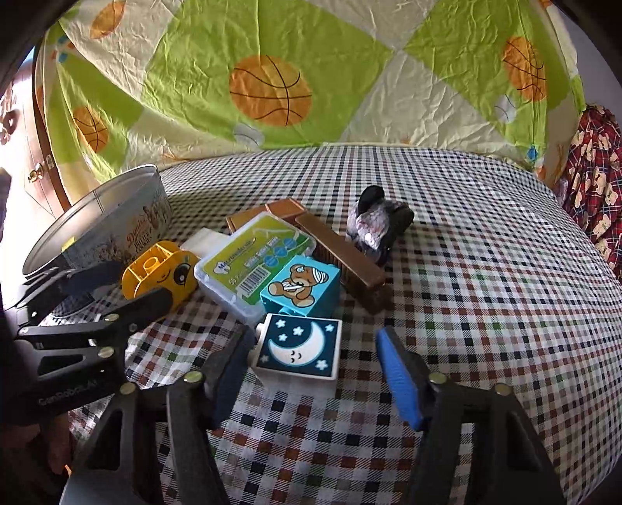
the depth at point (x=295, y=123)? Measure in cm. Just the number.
40.5
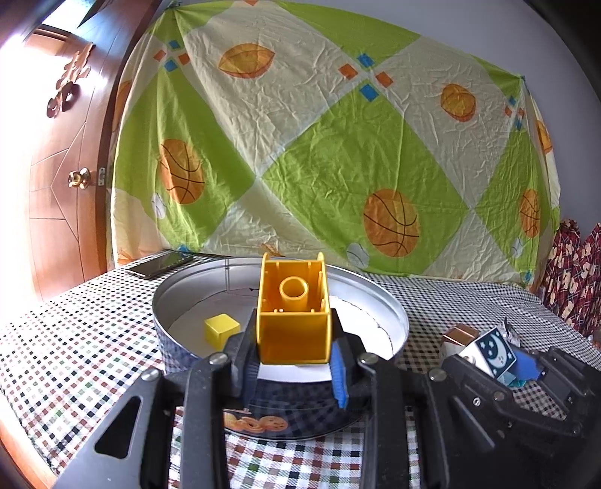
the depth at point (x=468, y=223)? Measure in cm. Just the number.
48.2
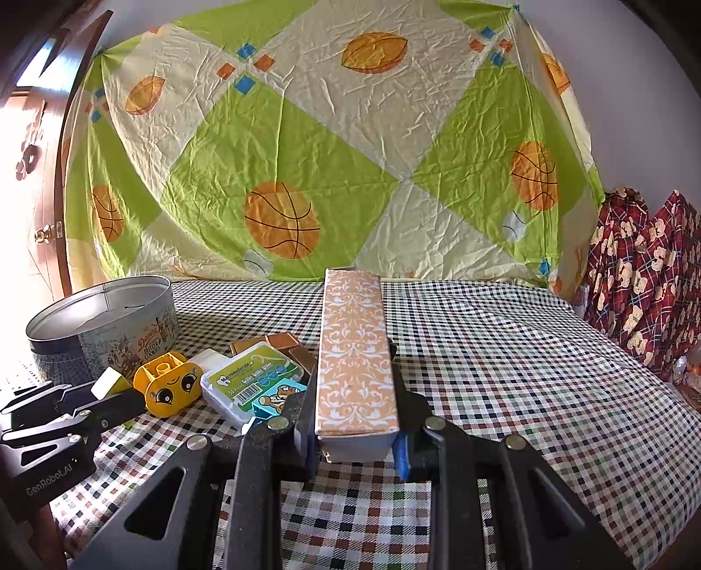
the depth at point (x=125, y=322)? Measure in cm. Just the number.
20.6
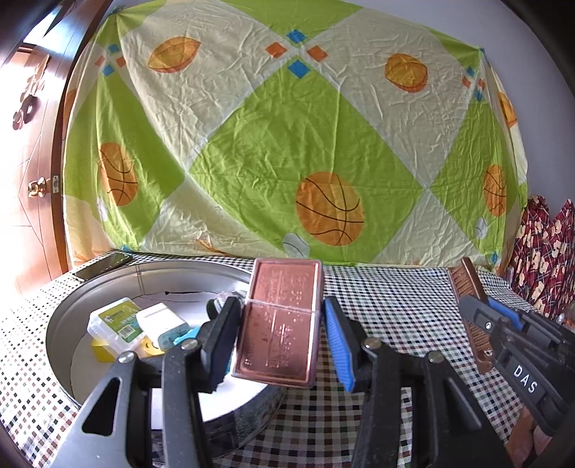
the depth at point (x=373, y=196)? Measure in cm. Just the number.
44.1
